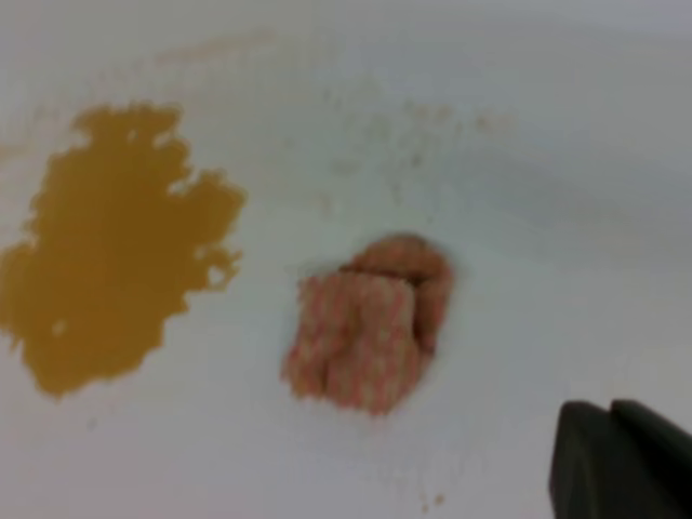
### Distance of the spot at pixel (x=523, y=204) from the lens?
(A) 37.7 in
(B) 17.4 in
(B)

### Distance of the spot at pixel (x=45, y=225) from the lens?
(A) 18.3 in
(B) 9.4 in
(A)

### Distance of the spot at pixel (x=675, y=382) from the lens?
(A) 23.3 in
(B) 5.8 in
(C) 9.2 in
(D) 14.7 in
(D)

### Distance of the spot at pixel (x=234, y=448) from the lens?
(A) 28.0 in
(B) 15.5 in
(B)

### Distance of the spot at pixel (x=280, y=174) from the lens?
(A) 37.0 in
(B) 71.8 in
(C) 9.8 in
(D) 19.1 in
(D)

